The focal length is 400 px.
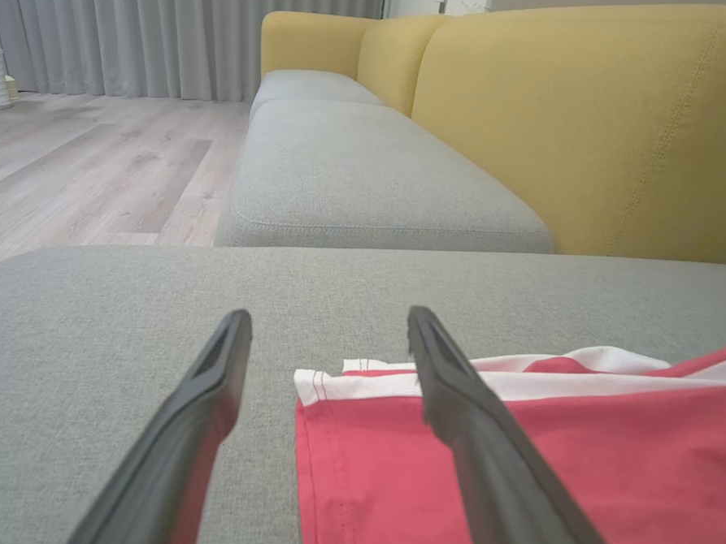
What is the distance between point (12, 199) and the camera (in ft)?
4.230

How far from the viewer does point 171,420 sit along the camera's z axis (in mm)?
67

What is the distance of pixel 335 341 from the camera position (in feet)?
0.977

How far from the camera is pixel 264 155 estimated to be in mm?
806

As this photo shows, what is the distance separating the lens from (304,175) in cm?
69.3

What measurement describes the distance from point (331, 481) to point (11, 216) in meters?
1.535

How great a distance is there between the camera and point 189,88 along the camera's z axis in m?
3.304

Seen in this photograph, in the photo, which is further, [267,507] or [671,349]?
[671,349]

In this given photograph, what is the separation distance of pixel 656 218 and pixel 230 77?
3514mm

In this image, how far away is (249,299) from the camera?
33.5 cm

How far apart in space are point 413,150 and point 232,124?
84.89 inches

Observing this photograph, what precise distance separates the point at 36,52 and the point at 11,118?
1139mm

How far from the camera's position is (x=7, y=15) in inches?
109.00

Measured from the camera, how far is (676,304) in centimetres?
41.0

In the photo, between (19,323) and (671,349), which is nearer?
(19,323)

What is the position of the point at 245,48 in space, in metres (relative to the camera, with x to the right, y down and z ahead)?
(-0.981, -1.867, 3.257)

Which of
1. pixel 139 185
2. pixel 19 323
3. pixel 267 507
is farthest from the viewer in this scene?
pixel 139 185

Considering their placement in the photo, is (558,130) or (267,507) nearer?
(267,507)

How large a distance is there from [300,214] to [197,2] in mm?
3376

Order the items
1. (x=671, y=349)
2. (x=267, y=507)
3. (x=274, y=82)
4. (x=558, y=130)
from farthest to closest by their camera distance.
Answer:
(x=274, y=82), (x=558, y=130), (x=671, y=349), (x=267, y=507)

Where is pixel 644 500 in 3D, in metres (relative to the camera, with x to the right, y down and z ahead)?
(0.134, 0.109, 0.192)

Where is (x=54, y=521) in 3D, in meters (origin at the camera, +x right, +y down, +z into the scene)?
(-0.147, 0.120, 0.168)

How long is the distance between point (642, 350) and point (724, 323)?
0.433ft
